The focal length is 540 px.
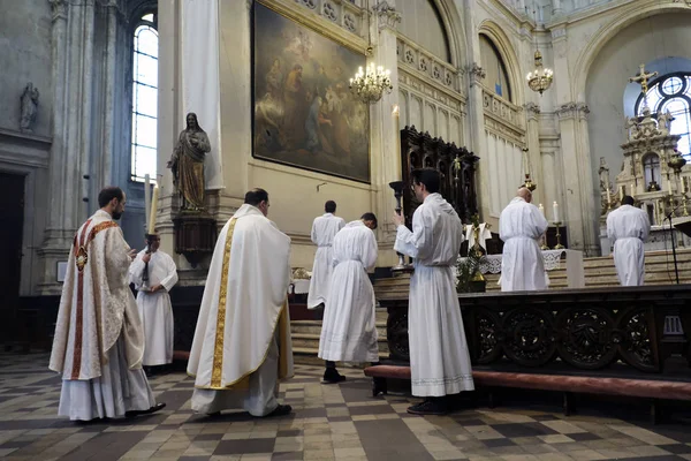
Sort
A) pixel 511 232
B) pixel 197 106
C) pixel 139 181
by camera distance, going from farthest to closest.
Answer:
pixel 139 181
pixel 197 106
pixel 511 232

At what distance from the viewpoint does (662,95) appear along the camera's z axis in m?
19.7

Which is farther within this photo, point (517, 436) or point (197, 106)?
point (197, 106)

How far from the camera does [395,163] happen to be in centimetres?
1277

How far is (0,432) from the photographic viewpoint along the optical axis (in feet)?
12.0

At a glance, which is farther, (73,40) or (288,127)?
(73,40)

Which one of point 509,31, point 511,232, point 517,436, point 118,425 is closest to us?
point 517,436

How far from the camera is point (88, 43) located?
13.1m

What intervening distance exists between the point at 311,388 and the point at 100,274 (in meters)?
2.16

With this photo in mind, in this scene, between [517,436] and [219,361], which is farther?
[219,361]

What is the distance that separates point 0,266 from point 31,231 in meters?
1.01

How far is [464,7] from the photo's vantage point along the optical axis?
676 inches

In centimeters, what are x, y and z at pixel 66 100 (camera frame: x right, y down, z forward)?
(-660, -306, 1278)

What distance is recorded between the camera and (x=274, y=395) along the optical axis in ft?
13.0

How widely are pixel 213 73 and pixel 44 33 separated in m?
6.28

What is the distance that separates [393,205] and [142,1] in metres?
9.40

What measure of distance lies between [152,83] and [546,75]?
10939mm

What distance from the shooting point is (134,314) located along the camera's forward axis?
423 centimetres

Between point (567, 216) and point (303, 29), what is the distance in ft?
42.5

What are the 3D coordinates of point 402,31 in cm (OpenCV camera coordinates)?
(158, -549, 1495)

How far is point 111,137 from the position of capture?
1370cm

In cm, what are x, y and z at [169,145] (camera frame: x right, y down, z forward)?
(-299, -144, 920)

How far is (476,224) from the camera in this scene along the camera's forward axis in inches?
332
